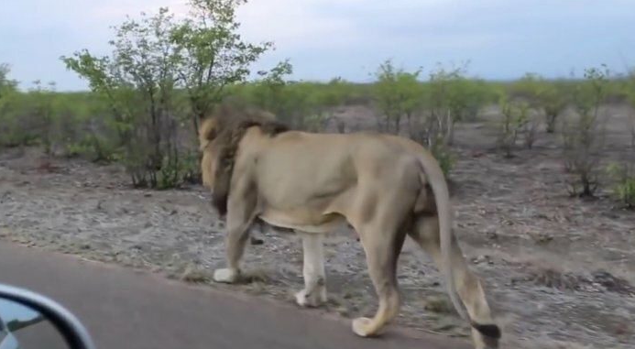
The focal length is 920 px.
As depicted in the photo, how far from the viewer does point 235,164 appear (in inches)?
284

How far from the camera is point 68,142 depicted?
18.3 metres

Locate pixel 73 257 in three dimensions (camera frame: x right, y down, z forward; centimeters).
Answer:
(-230, 79, 866)

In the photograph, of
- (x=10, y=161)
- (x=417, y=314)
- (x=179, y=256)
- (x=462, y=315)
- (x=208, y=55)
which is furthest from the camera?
(x=10, y=161)

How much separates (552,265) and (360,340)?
3100mm

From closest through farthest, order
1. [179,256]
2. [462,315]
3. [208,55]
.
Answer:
[462,315], [179,256], [208,55]

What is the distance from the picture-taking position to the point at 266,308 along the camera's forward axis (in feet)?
22.5

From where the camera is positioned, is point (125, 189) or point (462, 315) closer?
point (462, 315)

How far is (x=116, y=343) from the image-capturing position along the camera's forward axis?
601 cm

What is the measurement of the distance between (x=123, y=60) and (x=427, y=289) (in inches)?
324

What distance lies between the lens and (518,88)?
19472mm

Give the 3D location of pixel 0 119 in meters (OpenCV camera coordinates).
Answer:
(-6.64, -1.15, 19.22)

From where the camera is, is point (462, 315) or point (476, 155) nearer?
point (462, 315)

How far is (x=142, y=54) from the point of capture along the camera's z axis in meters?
14.2

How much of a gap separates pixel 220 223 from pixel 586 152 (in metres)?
6.08

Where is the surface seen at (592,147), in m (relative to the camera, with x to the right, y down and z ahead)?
(4.14, -0.41, 13.93)

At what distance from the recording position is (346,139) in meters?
6.39

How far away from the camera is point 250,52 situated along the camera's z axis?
1456cm

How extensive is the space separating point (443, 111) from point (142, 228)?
705cm

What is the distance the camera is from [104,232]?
33.1 feet

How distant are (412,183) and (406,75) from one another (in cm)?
998

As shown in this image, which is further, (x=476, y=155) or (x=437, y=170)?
(x=476, y=155)

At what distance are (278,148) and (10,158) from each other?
43.3ft
